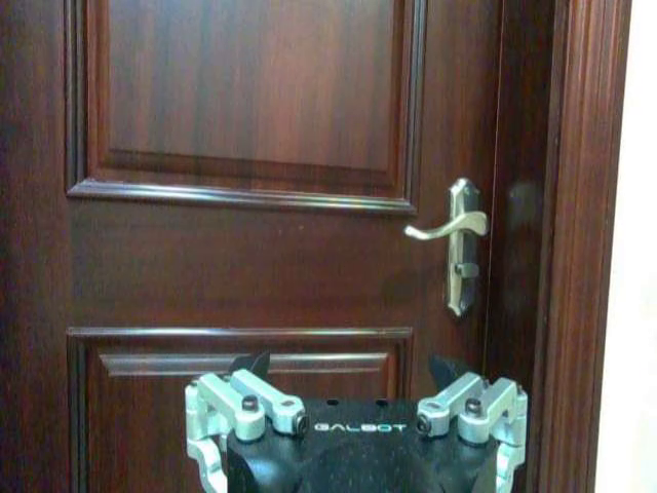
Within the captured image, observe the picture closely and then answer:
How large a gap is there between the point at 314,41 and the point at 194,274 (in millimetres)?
283

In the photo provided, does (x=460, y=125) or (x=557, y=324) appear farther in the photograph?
(x=460, y=125)

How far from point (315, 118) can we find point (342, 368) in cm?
26.4

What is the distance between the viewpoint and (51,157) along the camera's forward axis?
40.9 centimetres

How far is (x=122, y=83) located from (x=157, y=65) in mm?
46

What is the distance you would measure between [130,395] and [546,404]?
0.528 meters

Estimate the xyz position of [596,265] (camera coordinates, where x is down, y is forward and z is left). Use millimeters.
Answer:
(13, 395, -312)

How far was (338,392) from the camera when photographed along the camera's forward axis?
0.483 meters

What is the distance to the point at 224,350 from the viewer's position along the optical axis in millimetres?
454

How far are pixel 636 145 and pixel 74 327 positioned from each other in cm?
73.4

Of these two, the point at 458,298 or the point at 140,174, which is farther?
the point at 458,298

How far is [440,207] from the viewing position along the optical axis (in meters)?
0.490

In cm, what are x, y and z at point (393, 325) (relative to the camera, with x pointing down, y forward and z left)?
(8.1, 48.8, -8.8)

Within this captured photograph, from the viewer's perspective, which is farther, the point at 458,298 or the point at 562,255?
the point at 458,298

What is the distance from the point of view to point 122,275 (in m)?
0.429

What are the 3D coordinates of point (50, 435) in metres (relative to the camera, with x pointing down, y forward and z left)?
(0.178, 0.427, 0.362)

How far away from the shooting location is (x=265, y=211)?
452mm

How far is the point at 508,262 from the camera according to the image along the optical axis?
46.5cm

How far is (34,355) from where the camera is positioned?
41.9 centimetres

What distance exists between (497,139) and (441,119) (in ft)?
0.280

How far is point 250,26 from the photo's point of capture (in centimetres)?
43.7
